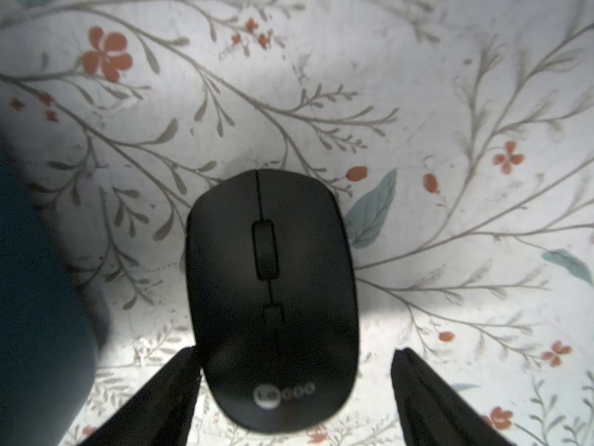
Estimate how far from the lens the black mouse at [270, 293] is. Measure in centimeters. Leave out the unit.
8.0

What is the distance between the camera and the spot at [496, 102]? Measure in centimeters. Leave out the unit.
9.5

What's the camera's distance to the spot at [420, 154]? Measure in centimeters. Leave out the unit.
9.8

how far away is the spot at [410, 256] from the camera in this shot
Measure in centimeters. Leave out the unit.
10.9

